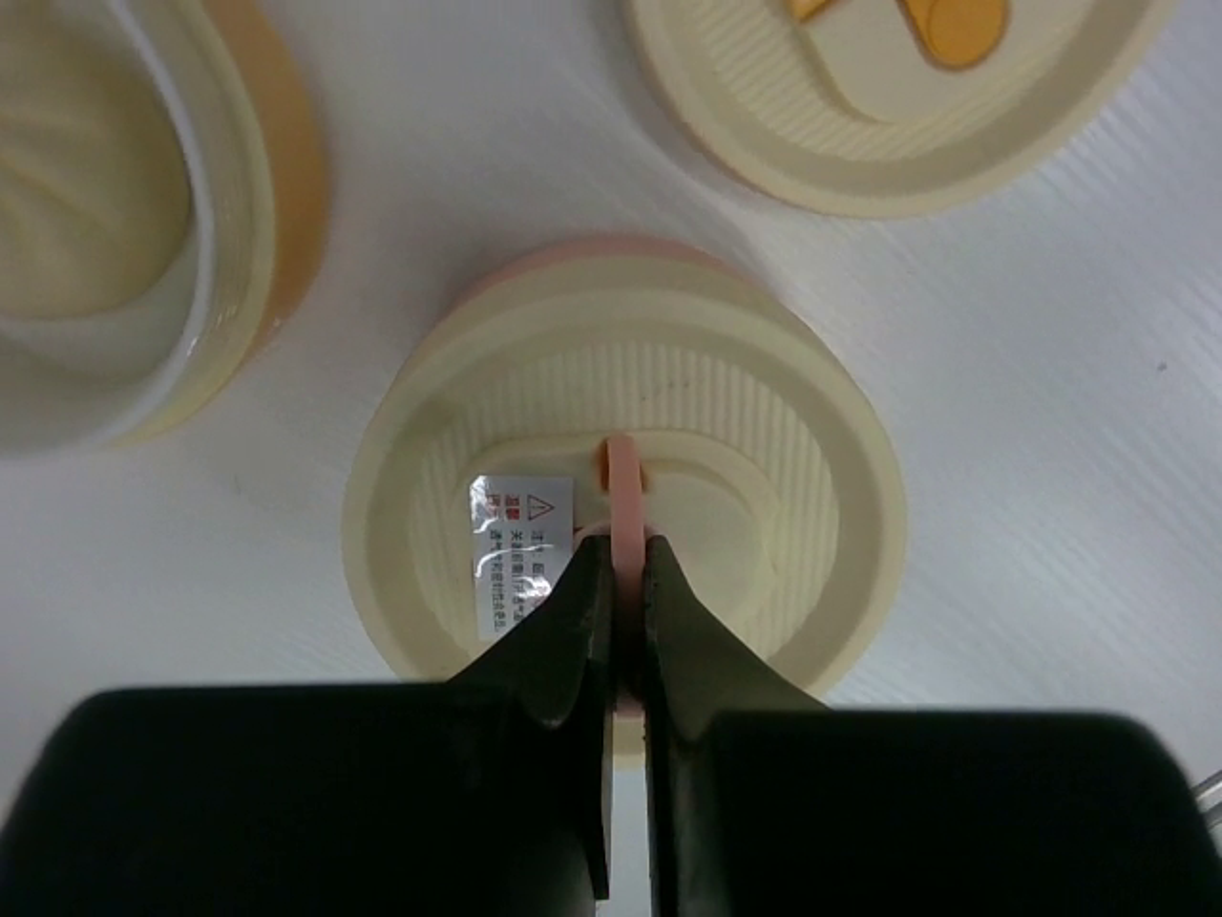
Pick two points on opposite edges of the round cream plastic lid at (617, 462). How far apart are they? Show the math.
Actual size ≈ 10.6 cm
Edge pixels: (359, 454), (897, 472)
Apparent size = sqrt((897 - 359)^2 + (472 - 454)^2) = 538 px
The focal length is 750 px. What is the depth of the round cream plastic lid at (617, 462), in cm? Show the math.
Distance = focal length * actual size / apparent size = 750 * 10.6 / 538 = 14.8 cm
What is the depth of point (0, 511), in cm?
21.4
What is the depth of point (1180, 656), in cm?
25.3
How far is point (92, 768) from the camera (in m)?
0.032
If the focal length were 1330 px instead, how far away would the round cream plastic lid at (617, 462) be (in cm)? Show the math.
Distance = focal length * actual size / apparent size = 1330 * 10.6 / 538 = 26.2 cm
